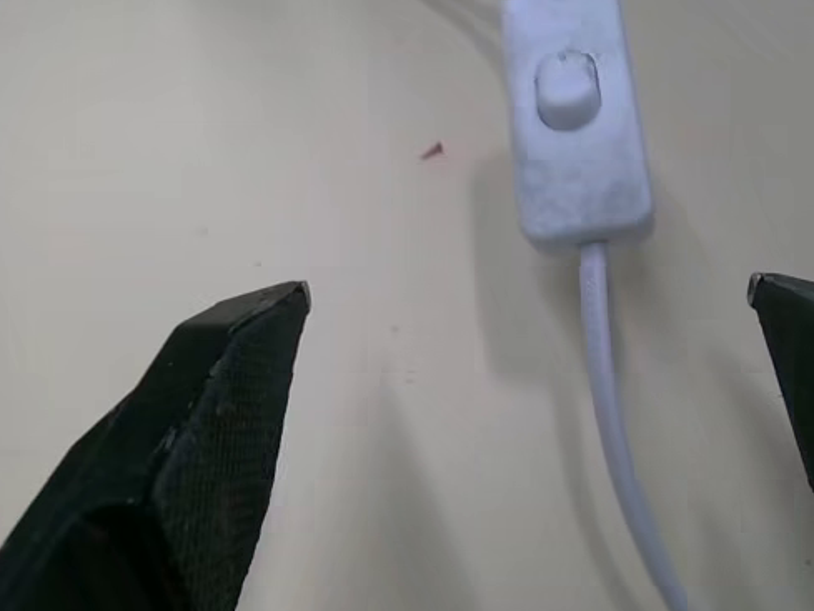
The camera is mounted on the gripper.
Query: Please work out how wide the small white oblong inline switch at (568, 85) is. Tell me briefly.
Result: Around 1.2 cm, I'd say.
